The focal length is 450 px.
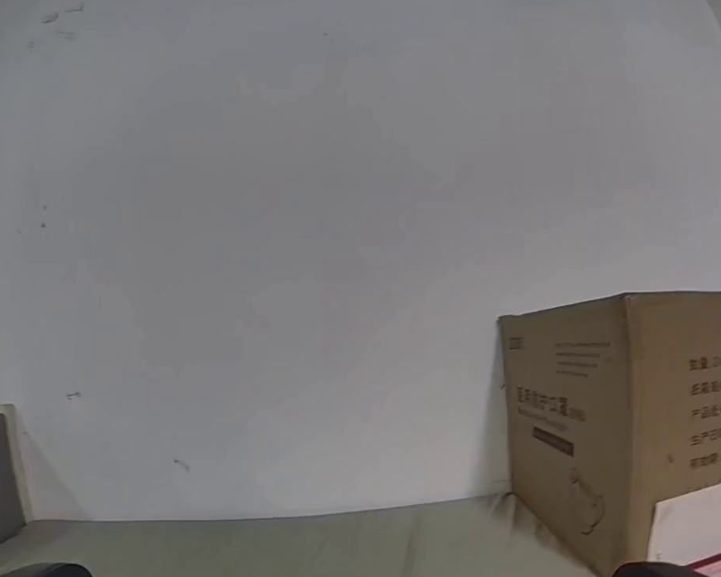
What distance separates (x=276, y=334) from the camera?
3.859ft

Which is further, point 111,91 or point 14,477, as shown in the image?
point 111,91

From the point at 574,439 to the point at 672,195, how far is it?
102.4cm

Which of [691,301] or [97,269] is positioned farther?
[97,269]

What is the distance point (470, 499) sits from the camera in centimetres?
110.6

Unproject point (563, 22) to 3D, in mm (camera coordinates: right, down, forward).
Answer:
(721, -985, 1346)

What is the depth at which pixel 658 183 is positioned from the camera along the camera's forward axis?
4.178 feet

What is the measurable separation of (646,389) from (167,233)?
1.21 metres

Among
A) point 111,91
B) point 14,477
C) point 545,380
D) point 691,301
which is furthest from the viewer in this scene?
point 111,91

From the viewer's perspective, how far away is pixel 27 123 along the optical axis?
1255 mm

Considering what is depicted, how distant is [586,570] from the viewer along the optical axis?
63.1 cm

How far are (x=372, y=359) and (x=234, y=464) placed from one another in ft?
1.56

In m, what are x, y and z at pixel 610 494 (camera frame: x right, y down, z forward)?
(0.431, 0.333, 0.623)

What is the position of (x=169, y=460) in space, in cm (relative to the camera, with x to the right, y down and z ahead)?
(-54.1, 47.0, 111.1)

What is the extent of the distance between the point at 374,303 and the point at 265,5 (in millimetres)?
1087

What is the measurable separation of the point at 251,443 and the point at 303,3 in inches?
55.69

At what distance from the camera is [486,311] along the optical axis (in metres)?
1.21

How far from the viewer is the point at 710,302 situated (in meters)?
0.61

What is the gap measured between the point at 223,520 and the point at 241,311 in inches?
23.10

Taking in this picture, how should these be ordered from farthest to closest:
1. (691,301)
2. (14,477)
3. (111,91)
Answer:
(111,91), (14,477), (691,301)

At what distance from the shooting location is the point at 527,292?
1.22 metres

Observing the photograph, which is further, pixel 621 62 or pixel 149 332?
pixel 621 62

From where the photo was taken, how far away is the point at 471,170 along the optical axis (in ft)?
4.14
